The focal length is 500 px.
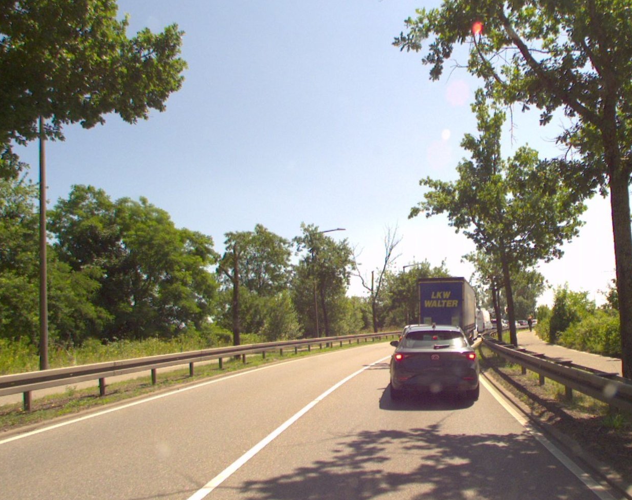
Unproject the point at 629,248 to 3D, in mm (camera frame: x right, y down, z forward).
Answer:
(4656, -52, 6857)

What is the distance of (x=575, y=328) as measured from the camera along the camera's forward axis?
826 inches

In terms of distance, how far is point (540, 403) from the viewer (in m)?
7.36

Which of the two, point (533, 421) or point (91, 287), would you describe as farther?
point (91, 287)

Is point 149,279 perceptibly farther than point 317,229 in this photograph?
Yes

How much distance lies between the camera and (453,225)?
19646mm

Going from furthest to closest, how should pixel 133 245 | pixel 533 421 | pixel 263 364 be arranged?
pixel 133 245
pixel 263 364
pixel 533 421

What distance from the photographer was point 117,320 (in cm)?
3401

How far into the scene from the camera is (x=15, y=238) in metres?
26.2

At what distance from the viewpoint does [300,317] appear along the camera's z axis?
150ft

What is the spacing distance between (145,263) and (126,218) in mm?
5890

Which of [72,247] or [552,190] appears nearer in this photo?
[552,190]

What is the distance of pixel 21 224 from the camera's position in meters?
28.1

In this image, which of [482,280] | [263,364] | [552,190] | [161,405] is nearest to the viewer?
[552,190]

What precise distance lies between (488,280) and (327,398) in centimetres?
2206

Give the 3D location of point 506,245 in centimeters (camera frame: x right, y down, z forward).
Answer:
(729, -20, 1828)

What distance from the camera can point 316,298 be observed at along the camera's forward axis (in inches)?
1533

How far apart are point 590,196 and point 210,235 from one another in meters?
36.3

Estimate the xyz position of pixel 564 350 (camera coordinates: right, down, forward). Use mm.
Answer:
(10481, 4111, 19347)

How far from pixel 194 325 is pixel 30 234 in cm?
1494

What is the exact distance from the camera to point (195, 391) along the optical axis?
1169cm

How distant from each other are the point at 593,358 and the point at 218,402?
11.9 m

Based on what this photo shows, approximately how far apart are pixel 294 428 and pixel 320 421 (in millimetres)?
400
